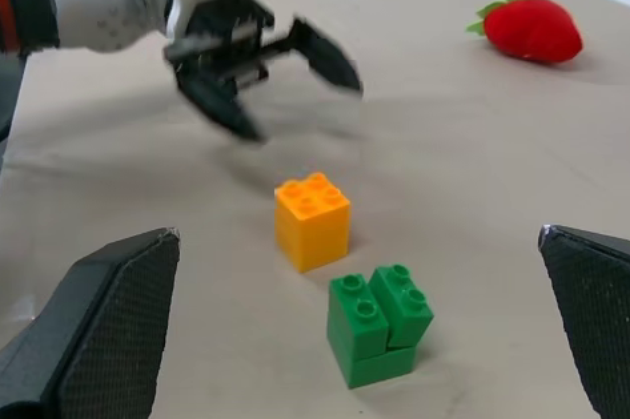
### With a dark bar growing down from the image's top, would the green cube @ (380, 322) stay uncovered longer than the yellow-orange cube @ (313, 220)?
Yes.

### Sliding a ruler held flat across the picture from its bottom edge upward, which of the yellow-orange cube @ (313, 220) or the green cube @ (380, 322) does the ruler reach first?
The green cube.

